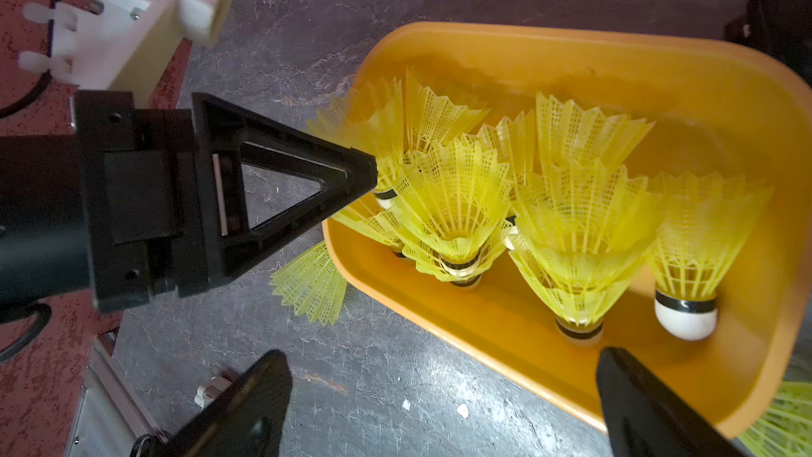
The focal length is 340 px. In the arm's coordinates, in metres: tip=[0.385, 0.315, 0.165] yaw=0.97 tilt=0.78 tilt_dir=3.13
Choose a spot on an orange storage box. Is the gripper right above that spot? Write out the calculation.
Orange storage box: at (737, 114)
Going straight down, the gripper lands at: (552, 295)
Error right in the image ≈ 0.096 m
Error up in the image ≈ 0.089 m
Image right, in the arm's axes = (cos(yaw), sin(yaw)) = (cos(0.97), sin(0.97)) = (0.565, 0.825)
Image up, in the arm's axes = (-sin(yaw), cos(yaw)) = (-0.825, 0.565)
Move = error right × image right + error up × image up = 0.096 × (0.565, 0.825) + 0.089 × (-0.825, 0.565) = (-0.019, 0.129) m
Target = tip + move = (0.385, 0.315) + (-0.019, 0.129) = (0.366, 0.444) m
Length of the move = √((-0.019)² + 0.129²) = 0.130 m
Lined up (within 0.02 m)? 0.130 ≥ 0.02, so no
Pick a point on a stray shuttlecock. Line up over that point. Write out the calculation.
Stray shuttlecock: at (309, 283)
Going straight down, the gripper lands at: (552, 295)
Error right in the image ≈ -0.175 m
Error up in the image ≈ 0.000 m
Image right, in the arm's axes = (cos(yaw), sin(yaw)) = (cos(0.97), sin(0.97)) = (0.565, 0.825)
Image up, in the arm's axes = (-sin(yaw), cos(yaw)) = (-0.825, 0.565)
Move = error right × image right + error up × image up = -0.175 × (0.565, 0.825) + 0.000 × (-0.825, 0.565) = (-0.099, -0.144) m
Target = tip + move = (0.385, 0.315) + (-0.099, -0.144) = (0.286, 0.171) m
Length of the move = √((-0.099)² + (-0.144)²) = 0.175 m
Lined up already (within 0.02 m)? 0.175 ≥ 0.02, so no
